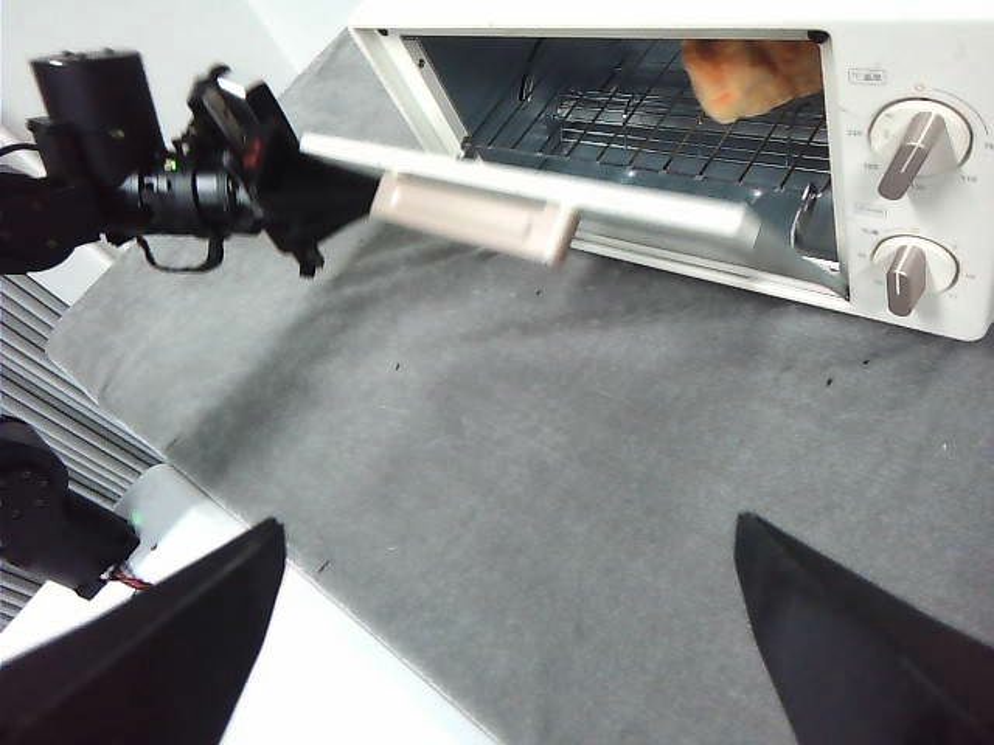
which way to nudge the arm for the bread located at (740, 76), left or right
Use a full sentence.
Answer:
Relative to the gripper, the bread located at (740, 76) is on the right.
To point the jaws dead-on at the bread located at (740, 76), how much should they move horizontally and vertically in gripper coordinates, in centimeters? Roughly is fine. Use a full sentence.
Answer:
The alignment correction needed for the bread located at (740, 76) in the gripper's own frame is 11 cm right and 8 cm up.
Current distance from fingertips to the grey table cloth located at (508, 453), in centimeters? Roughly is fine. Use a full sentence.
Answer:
Measured at the fingertips, my distance to the grey table cloth located at (508, 453) is 33 cm.
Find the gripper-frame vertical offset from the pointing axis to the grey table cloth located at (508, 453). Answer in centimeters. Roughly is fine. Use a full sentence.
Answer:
The up/down move of the end effector in its own frame that lines it up with the grey table cloth located at (508, 453) is 14 cm down.
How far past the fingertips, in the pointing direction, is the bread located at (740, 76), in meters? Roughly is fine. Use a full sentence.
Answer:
The fingertips would draw level with the bread located at (740, 76) after a forward move of 0.25 m.
